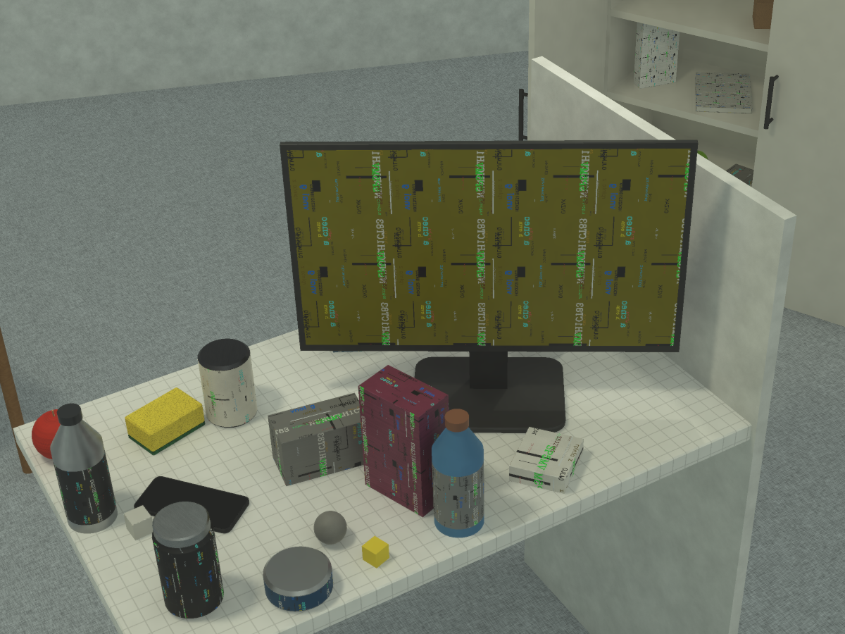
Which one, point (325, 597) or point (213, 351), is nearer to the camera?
point (325, 597)

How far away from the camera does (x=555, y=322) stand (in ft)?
6.45

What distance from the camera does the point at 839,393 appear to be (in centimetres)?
322.7

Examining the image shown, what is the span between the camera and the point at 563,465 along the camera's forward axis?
6.173 ft

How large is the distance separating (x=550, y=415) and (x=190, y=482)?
512 mm

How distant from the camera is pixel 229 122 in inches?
174.67

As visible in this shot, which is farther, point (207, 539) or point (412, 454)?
point (412, 454)

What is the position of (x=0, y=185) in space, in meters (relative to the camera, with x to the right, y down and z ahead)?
(-1.247, -0.388, 4.151)

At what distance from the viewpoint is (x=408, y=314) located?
1.97 metres

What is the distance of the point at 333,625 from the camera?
2695 mm

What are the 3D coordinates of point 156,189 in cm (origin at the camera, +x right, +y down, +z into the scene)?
(-77.6, -37.3, 410.5)

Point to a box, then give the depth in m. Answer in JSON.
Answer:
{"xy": [317, 439], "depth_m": 1.881}

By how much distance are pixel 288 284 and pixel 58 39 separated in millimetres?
1409

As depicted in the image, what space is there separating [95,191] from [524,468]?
8.335 ft

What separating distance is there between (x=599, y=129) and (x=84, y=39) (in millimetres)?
2839

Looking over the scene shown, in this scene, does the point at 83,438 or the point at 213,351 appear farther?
the point at 213,351

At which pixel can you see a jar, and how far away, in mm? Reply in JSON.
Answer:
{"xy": [187, 560], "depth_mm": 1652}

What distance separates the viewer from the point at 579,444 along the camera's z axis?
6.286ft

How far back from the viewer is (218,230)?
3.90m
